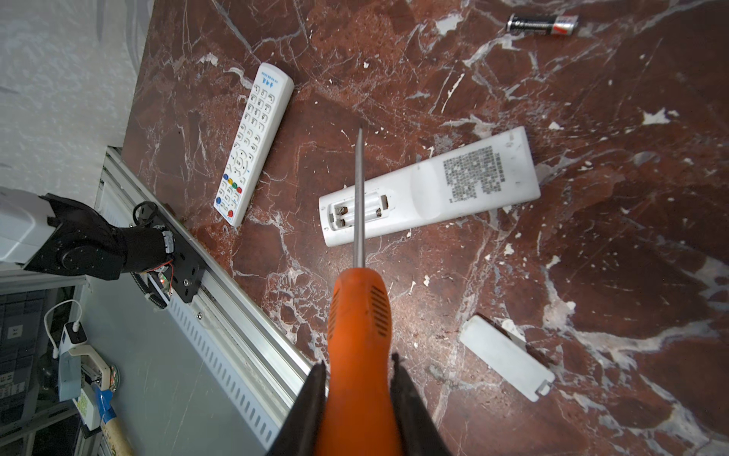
Tell me how long the remote at pixel x=272, y=89 is, end to end.
Approximately 18.0 cm.
depth from camera for the battery at pixel x=550, y=24
Approximately 17.7 cm.
Camera-to-remote at pixel x=272, y=89 range?
Approximately 28.5 cm.
